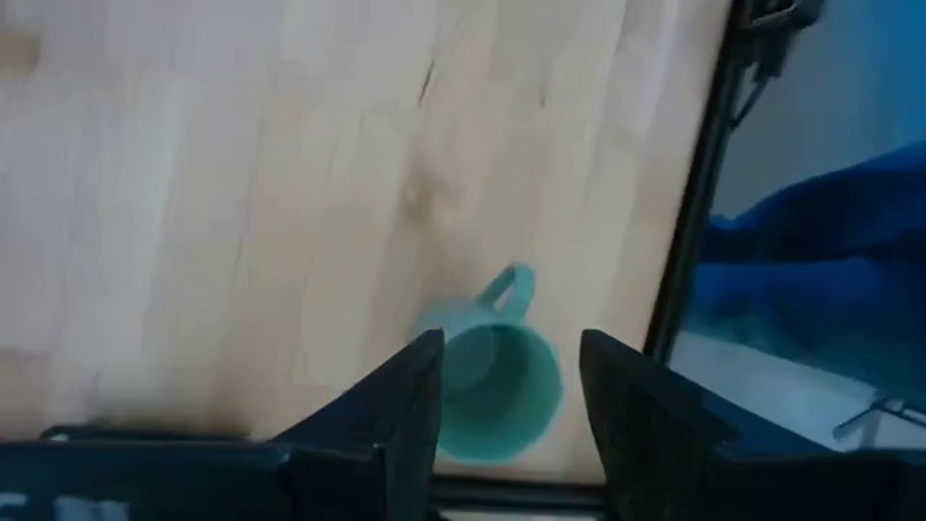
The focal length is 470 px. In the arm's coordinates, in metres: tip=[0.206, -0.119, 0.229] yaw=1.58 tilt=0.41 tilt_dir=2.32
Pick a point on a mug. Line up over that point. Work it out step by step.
Mug: at (492, 384)
Spot straight below the gripper: (381, 266)
Gap right in the image ≈ 0.076 m
Gap up in the image ≈ -0.087 m
Image right, in the arm's axes = (cos(yaw), sin(yaw)) = (cos(1.58), sin(1.58)) = (-0.009, 1.000)
Image up, in the arm's axes = (-sin(yaw), cos(yaw)) = (-1.000, -0.009)
Move = gap right * image right + gap up * image up = 0.076 * (-0.009, 1.000) + (-0.087) * (-1.000, -0.009) = (0.086, 0.077) m
Target = tip + move = (0.206, -0.119) + (0.086, 0.077) = (0.292, -0.042) m
Length of the move = sqrt(0.086^2 + 0.077^2) = 0.115 m
Lined up before the move (within 0.02 m)? 0.115 >= 0.02, so no
